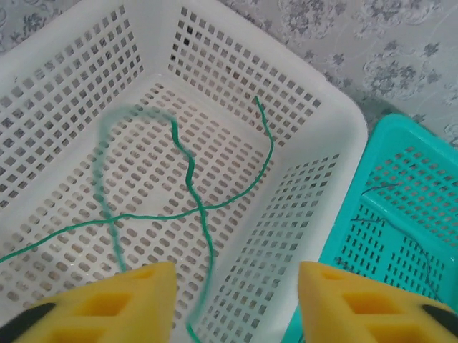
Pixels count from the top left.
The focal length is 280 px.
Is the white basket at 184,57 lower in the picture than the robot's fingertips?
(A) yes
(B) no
(B) no
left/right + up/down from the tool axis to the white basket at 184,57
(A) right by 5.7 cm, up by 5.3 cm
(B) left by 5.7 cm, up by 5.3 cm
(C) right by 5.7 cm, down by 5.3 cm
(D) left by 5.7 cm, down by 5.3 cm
(B) left by 5.7 cm, up by 5.3 cm
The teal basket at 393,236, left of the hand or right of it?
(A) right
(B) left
(A) right
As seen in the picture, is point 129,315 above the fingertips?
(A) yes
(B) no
(B) no
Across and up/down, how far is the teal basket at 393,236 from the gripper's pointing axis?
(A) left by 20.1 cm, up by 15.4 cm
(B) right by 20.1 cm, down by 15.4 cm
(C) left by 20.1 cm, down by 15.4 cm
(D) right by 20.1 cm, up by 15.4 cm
(B) right by 20.1 cm, down by 15.4 cm
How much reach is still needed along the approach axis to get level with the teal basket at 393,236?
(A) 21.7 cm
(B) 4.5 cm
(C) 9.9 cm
(A) 21.7 cm
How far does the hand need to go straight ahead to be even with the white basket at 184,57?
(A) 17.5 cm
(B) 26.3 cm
(B) 26.3 cm
